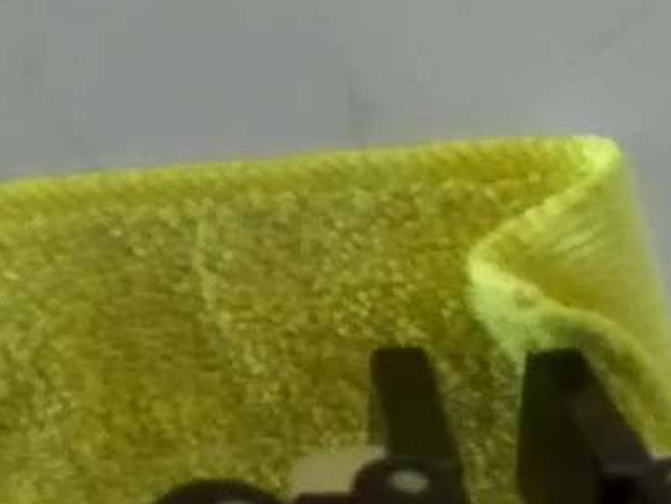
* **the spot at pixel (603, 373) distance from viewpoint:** 7 in
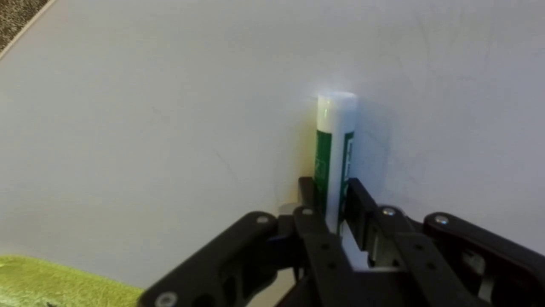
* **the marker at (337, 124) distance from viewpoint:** 6 in
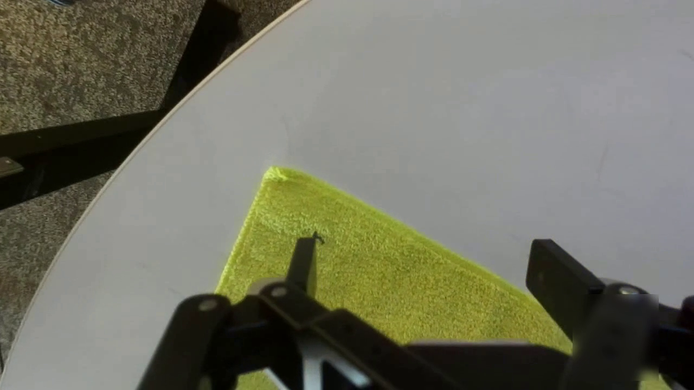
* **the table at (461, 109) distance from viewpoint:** 9 in
